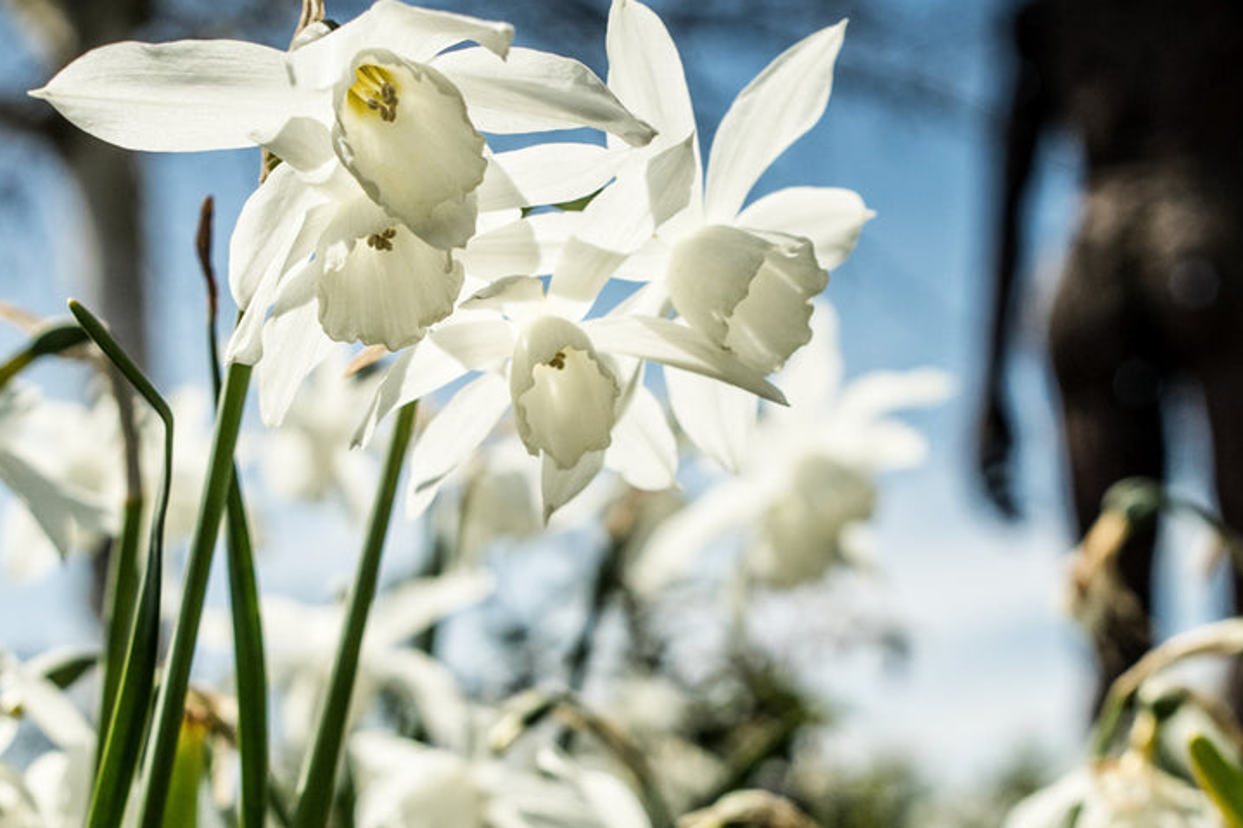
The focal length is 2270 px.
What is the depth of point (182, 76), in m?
0.223
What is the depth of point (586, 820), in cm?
29.9
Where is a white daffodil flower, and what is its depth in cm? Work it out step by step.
Pixel: (350, 146)
Edge pixels: (37, 92), (643, 142)
Size in the image = √((643 − 37)² + (142 − 92)²) = 608 px
True size ≈ 6.0 cm
Distance = focal length × true size ÷ size in the image = 2270 × 6.0 ÷ 608 = 22.4 cm
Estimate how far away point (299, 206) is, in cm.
22.7
